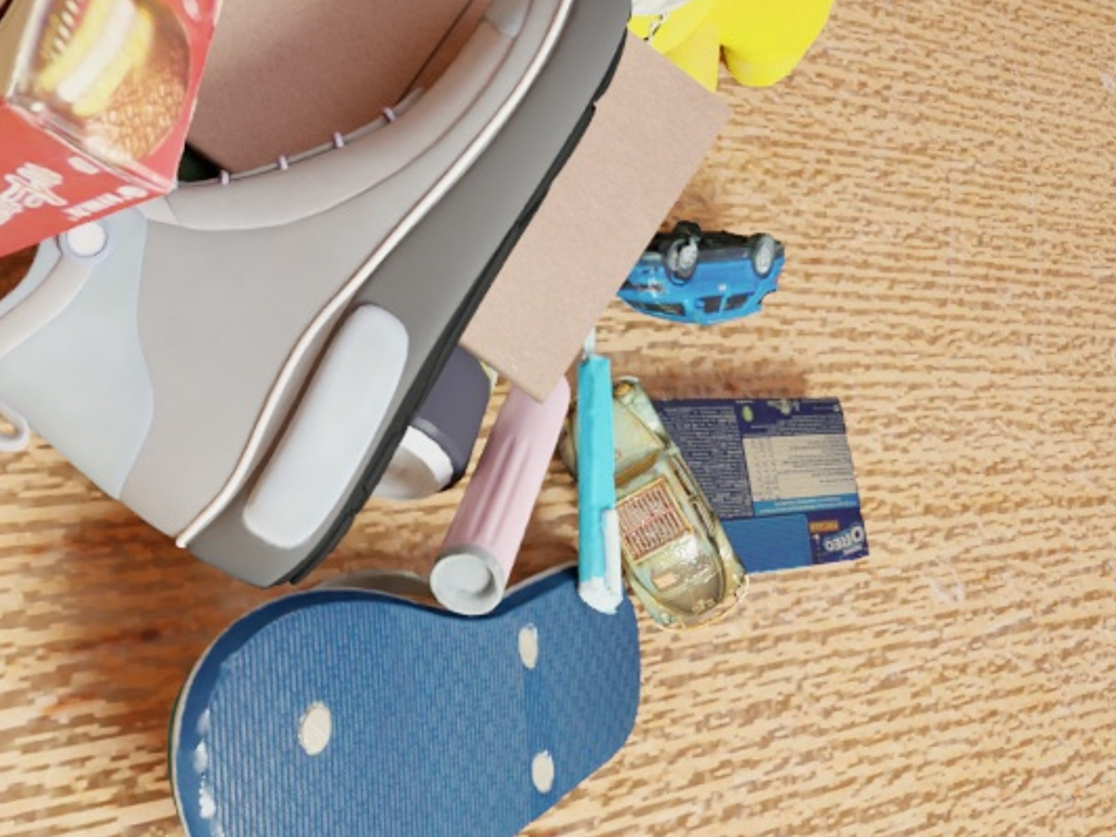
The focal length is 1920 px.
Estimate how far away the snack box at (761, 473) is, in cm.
88.8
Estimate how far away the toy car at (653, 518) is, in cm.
80.4
